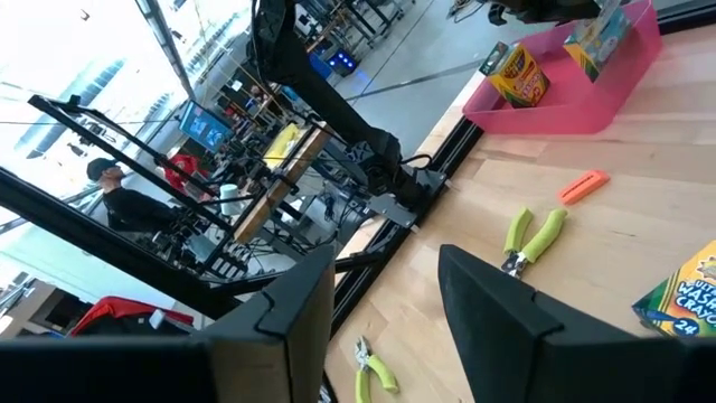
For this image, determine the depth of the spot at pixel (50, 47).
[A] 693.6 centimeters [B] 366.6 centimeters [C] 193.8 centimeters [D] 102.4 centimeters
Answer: [B] 366.6 centimeters
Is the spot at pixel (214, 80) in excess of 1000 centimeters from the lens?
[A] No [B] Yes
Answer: [A] No
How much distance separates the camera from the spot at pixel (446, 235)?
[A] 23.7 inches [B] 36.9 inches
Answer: [A] 23.7 inches
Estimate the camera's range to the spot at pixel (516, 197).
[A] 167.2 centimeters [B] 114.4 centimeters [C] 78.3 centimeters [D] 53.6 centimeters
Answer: [D] 53.6 centimeters
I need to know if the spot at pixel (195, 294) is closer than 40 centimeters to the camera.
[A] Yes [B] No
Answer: [B] No
